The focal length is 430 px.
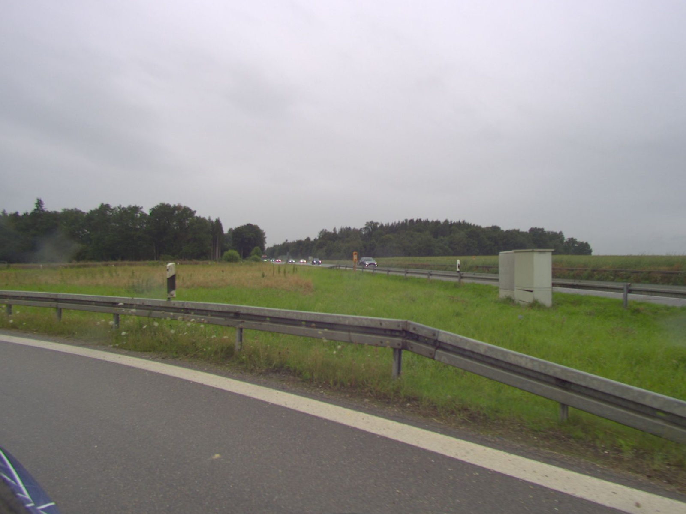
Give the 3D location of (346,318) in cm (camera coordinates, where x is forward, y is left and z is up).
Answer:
(915, -7, -129)

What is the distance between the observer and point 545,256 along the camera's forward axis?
12.5m

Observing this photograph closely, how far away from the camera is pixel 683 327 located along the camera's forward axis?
9.32m

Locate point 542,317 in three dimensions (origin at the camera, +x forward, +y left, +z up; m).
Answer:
(10.05, -4.73, -1.40)

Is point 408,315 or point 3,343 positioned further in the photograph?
point 408,315

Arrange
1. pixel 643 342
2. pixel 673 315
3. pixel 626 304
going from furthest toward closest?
1. pixel 626 304
2. pixel 673 315
3. pixel 643 342

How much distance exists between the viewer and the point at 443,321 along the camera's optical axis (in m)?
9.38

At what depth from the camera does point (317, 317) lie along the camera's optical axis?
29.1ft

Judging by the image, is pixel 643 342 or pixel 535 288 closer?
pixel 643 342

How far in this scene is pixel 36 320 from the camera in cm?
940

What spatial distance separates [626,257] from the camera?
28307mm

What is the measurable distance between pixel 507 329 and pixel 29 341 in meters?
8.53

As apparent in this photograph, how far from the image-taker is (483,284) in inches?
808

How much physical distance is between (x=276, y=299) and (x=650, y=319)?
31.7ft

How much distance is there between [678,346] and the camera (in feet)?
18.9

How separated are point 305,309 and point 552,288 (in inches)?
290

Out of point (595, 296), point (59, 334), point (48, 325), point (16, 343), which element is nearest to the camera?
point (16, 343)

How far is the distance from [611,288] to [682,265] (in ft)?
54.4

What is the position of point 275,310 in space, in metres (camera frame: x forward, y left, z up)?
(9.95, 1.57, -1.20)

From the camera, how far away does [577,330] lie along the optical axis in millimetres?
8228

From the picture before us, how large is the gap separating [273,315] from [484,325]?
179 inches

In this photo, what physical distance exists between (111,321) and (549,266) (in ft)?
37.8

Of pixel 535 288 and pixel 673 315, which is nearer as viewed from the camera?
pixel 673 315
